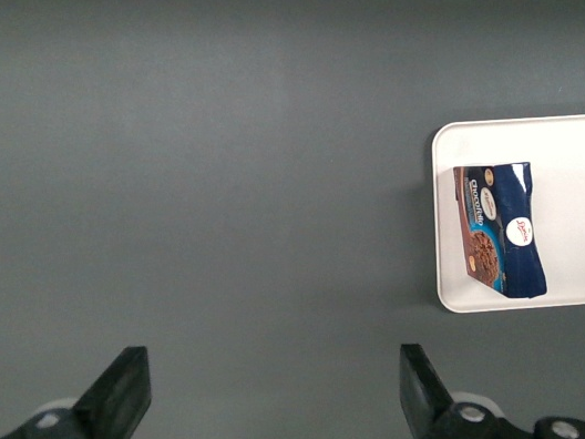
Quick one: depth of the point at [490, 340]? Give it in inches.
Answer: 21.5
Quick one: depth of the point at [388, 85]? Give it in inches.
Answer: 20.1
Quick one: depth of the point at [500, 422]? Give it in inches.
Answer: 4.0
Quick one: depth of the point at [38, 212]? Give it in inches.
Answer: 21.2
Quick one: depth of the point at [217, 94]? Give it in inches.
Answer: 20.2
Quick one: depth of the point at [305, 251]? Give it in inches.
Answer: 21.5
